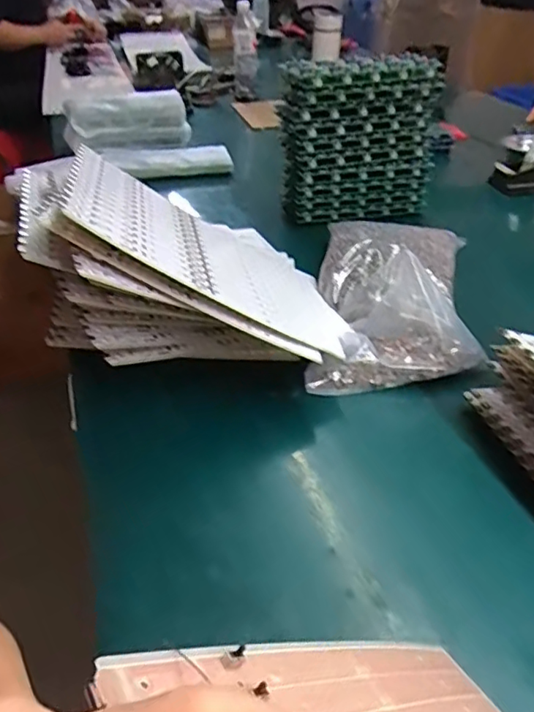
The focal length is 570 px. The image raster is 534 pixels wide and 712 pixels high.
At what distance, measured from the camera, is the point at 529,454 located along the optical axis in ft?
1.613

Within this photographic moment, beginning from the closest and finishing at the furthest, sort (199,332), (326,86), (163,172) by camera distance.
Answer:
(199,332), (326,86), (163,172)

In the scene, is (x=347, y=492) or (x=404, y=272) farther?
(x=404, y=272)

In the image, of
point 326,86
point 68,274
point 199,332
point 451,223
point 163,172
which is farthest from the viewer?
point 451,223

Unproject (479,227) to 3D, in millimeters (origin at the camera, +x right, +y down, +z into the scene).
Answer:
(452, -273, 1209)

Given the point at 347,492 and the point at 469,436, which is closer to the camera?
the point at 347,492

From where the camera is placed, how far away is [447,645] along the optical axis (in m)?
0.387

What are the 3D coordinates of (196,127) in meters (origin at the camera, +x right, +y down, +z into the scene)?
(-0.195, -0.630, 1.567)

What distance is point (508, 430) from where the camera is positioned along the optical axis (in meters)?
0.522

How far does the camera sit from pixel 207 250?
2.055 feet

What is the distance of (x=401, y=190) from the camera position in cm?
94.3

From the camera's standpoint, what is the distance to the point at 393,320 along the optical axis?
25.39 inches

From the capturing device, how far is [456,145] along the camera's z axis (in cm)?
128.1

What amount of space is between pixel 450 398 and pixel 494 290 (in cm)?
74.3

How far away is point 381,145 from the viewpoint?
0.902 meters

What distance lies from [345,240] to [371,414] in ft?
0.915

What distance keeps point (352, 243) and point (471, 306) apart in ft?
2.118

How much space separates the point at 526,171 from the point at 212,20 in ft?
6.386

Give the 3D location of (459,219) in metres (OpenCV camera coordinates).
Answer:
(0.413, -0.293, 1.221)

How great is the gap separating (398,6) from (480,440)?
2.504 metres

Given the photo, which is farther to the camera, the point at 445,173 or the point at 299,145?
the point at 445,173

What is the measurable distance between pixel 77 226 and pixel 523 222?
1.009 m

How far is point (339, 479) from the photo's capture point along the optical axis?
50.3cm
